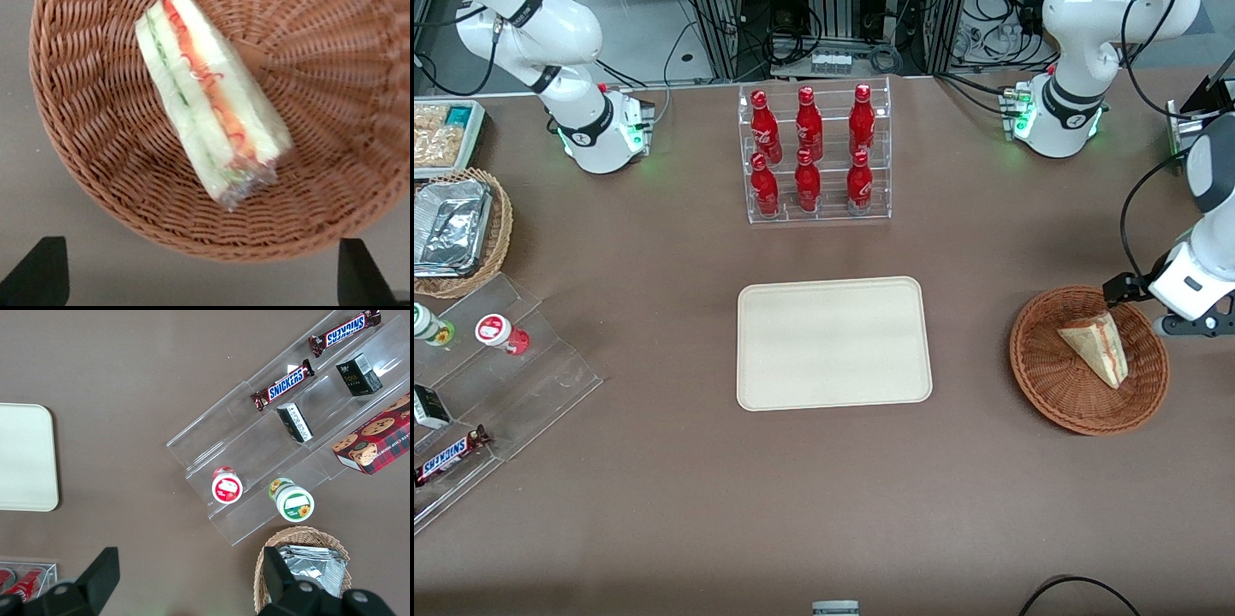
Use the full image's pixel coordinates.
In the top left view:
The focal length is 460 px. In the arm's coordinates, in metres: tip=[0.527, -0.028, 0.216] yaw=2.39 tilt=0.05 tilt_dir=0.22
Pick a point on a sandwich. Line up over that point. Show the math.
Sandwich: pixel (210, 95)
Going straight down, the gripper lands at: (222, 158)
Error right in the picture ≈ -0.008 m
Error up in the picture ≈ 0.031 m
Picture right, in the arm's axes = (cos(yaw), sin(yaw)) = (cos(2.39), sin(2.39)) = (-0.731, 0.683)
Picture up, in the arm's axes = (-sin(yaw), cos(yaw)) = (-0.683, -0.731)
Move = error right * picture right + error up * picture up = -0.008 * (-0.731, 0.683) + 0.031 * (-0.683, -0.731) = (-0.015, -0.028) m
New position = tip + move = (0.527, -0.028) + (-0.015, -0.028) = (0.512, -0.056) m
Distance to move = sqrt((-0.015)^2 + (-0.028)^2) = 0.032 m
Lined up already (within 0.02 m)? 0.032 >= 0.02, so no
